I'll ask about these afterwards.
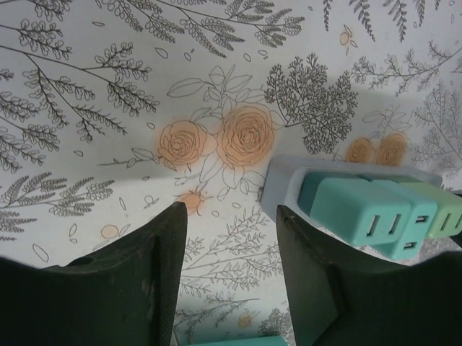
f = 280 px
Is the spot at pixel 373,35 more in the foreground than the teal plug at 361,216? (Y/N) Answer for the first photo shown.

N

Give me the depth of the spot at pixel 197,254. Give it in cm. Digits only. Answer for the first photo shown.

19.5

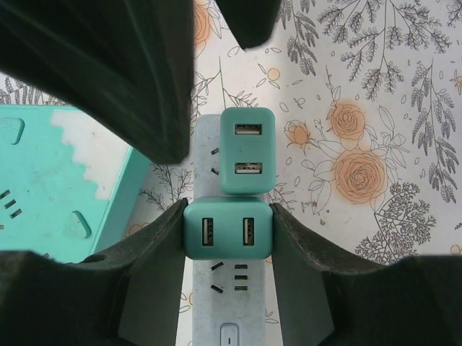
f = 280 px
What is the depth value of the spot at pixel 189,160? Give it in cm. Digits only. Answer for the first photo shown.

16.7

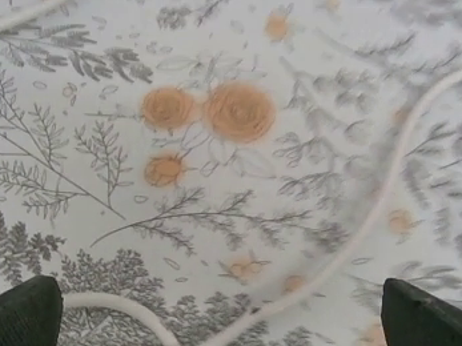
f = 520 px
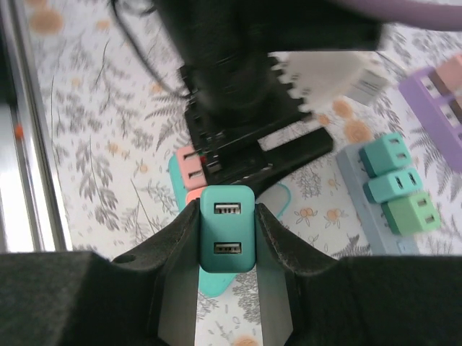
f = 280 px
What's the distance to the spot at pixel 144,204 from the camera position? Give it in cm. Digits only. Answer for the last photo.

31.4

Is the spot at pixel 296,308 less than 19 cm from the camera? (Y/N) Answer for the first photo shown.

Y

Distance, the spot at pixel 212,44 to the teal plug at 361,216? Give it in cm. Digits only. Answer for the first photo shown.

11.6

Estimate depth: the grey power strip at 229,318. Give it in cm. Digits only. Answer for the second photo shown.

15.9

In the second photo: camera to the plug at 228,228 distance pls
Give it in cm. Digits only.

12.4

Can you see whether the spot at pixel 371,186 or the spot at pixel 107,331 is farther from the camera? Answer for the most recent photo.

spot at pixel 371,186

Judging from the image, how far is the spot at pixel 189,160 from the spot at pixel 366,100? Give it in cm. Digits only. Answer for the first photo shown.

14.3

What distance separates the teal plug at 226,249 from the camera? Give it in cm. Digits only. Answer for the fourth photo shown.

12.5

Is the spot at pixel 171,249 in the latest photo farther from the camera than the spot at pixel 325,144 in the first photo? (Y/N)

N

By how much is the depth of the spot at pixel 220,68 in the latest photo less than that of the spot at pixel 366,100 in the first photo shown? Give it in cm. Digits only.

4.4

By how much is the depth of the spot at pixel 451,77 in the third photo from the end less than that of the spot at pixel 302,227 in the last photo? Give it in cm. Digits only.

12.1

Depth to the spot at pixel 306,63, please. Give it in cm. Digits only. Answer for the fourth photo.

21.8

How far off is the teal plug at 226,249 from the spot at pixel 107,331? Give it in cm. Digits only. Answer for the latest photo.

8.9

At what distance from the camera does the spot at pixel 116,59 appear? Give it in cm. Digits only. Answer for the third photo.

31.3

